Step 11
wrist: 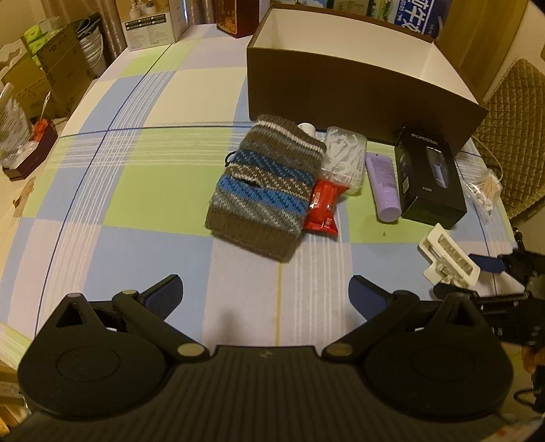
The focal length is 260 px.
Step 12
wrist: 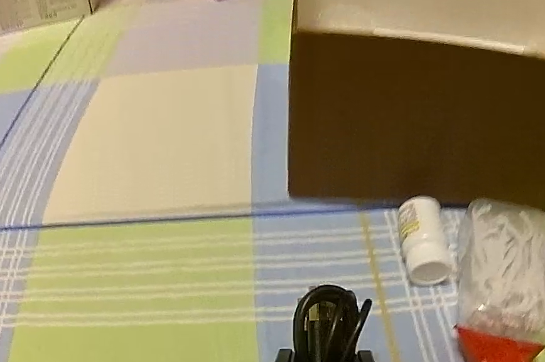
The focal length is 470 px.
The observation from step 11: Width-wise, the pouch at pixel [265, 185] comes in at 9.0 cm.
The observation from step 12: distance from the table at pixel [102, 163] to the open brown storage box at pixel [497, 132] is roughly 26.9 cm
